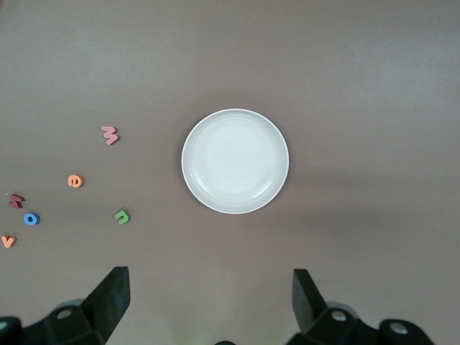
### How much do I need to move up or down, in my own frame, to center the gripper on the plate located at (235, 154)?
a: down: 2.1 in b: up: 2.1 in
b

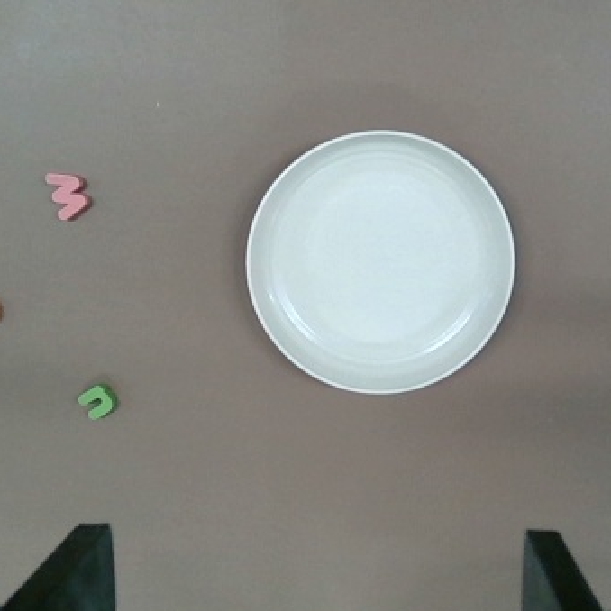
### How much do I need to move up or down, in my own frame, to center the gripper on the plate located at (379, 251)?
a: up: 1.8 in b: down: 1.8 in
a

